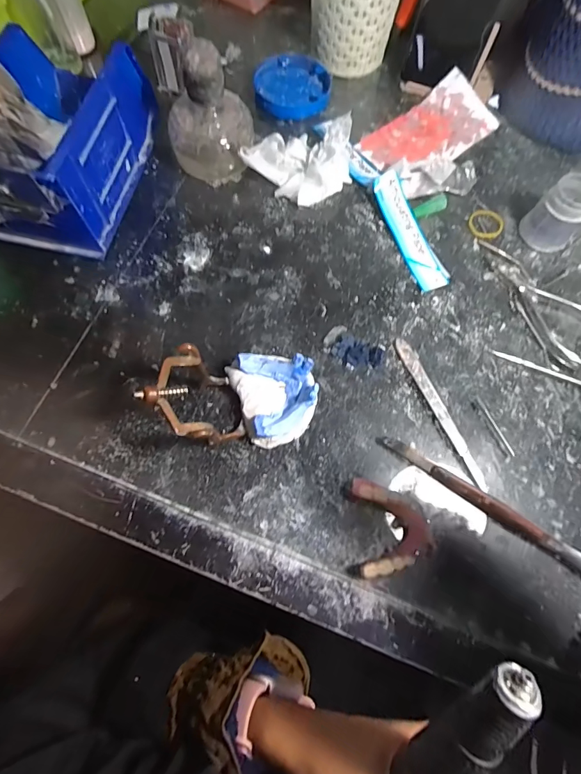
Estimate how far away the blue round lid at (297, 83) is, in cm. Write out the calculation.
Edge pixels: (253, 87), (331, 87)
True size parallel to the image plane ≈ 8.4 cm
Size in pixels = 331 - 253 = 78 px
Focal length ≈ 400 px
Distance from the camera = focal length · true size / size in pixels = 400 · 8.4 / 78 = 43.1 cm
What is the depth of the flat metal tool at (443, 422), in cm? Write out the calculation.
Edge pixels: (397, 338), (486, 490)
True size parallel to the image plane ≈ 13.7 cm
Size in pixels = √((486 - 397)² + (490 - 338)²) = 176 px
Distance from the camera = focal length · true size / size in pixels = 400 · 13.7 / 176 = 31.1 cm
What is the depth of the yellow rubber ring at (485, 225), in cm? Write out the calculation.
Edge pixels: (467, 225), (504, 225)
True size parallel to the image plane ≈ 3.5 cm
Size in pixels = 504 - 467 = 37 px
Distance from the camera = focal length · true size / size in pixels = 400 · 3.5 / 37 = 37.8 cm
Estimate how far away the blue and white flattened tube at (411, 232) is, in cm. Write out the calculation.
Edge pixels: (379, 176), (437, 289)
True size parallel to the image plane ≈ 11.4 cm
Size in pixels = √((437 - 379)² + (289 - 176)²) = 127 px
Distance from the camera = focal length · true size / size in pixels = 400 · 11.4 / 127 = 35.9 cm
